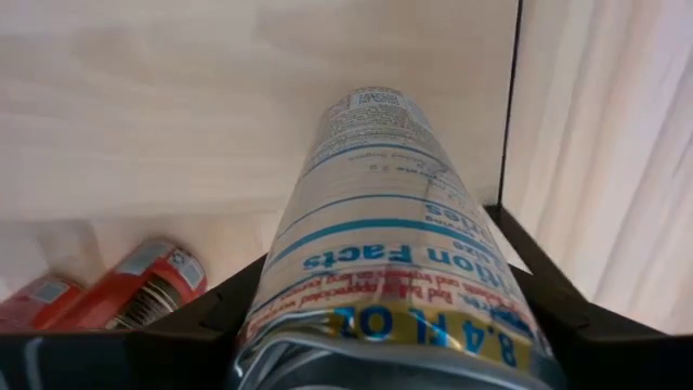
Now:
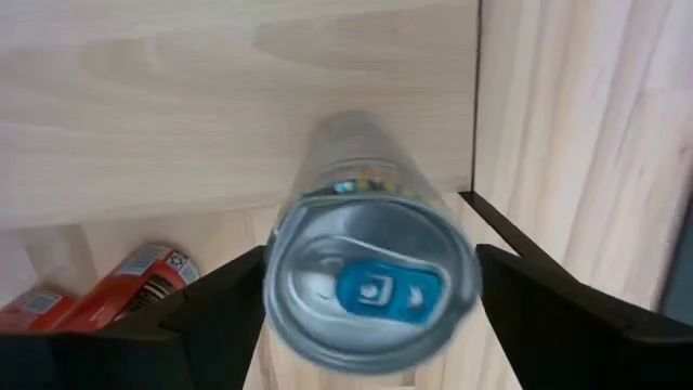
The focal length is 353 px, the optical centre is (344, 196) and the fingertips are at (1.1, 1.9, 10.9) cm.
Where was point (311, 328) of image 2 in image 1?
out of view
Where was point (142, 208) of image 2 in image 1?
[140, 207]
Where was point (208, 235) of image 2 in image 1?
[213, 235]
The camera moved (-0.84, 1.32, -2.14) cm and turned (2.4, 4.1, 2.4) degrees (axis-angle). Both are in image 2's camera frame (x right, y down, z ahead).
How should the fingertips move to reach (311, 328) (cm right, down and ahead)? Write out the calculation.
In image 1: out of view, so can't triangulate
Depth ≈ 9.2 cm
Right of the camera = (x − centre x) × depth / focal length = (311 − 344) × 9.2 / 353 = -0.9 cm
Down from the camera = (y − centre y) × depth / focal length = (328 − 196) × 9.2 / 353 = 3.4 cm
From the fingertips = (right, down, depth) − fingertips = (-0.9, 3.4, 9.2) − (1.1, 1.9, 10.9) = (-2.0, 1.5, -1.7) cm
Between the fingers? yes
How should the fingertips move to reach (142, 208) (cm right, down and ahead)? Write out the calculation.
In image 1: (140, 207)
Lens distortion: small
With the camera's turn undone = (140, 207) rotated by (-2.4, -4.1, -2.4) degrees = (105, 232)
Disparity in x = 105 − 142 = -37 px
Pixels from centre = 105 − 344 = -239 px
Depth = (focal length × move right − pixels from centre × move ahead) / disparity = (353 × (-0.84) − (-239) × (-2.14)) / (-37) = (-296.52 − 511.46) / (-37) = -807.98 / (-37) = 21.8 cm
Right of the camera = (x − centre x) × depth / focal length = (142 − 344) × 21.8 / 353 = -12.5 cm
Down from the camera = (y − centre y) × depth / focal length = (208 − 196) × 21.8 / 353 = 0.7 cm
From the fingertips = (right, down, depth) − fingertips = (-12.5, 0.7, 21.8) − (1.1, 1.9, 10.9) = (-13.6, -1.2, 10.9) cm
Between the fingers? no
